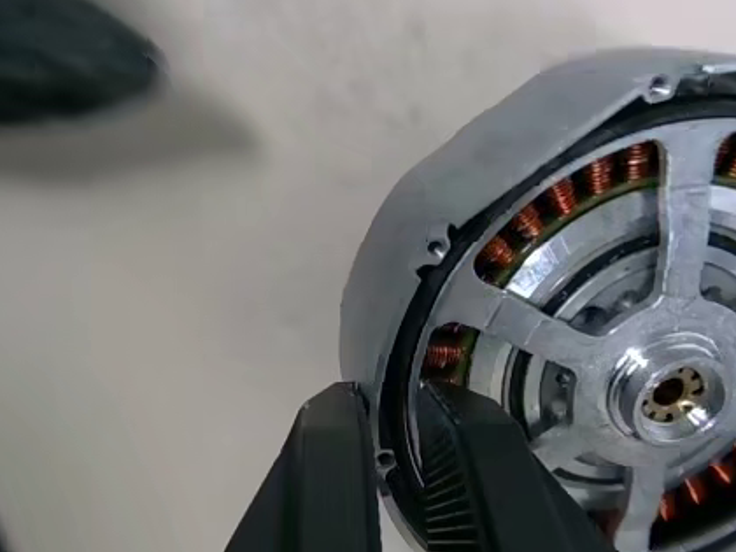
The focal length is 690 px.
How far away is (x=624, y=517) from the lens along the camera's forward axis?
0.330 ft

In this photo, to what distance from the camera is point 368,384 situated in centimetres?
9.0

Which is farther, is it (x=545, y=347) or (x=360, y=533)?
(x=545, y=347)

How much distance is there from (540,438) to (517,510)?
29 mm

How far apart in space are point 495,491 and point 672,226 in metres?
0.041

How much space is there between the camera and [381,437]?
3.61 inches

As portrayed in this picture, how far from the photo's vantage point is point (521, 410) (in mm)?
99

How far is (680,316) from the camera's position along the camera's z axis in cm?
9.3

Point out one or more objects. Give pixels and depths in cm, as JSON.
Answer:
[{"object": "motor housing", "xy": [580, 184], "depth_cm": 9.1}, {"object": "spoked rotor", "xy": [666, 388], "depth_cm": 9.6}]

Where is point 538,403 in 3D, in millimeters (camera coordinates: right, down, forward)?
(24, 18, 99)

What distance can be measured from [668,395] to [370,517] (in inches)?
2.01

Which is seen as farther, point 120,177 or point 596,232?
point 120,177

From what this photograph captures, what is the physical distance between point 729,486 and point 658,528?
0.49 inches

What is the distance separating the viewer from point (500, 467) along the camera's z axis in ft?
0.240

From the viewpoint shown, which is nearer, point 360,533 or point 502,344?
point 360,533

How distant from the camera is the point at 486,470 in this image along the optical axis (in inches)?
2.85

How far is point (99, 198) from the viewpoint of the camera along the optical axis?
0.163 meters

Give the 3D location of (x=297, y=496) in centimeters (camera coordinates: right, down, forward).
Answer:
(-0.7, 2.2, 6.8)
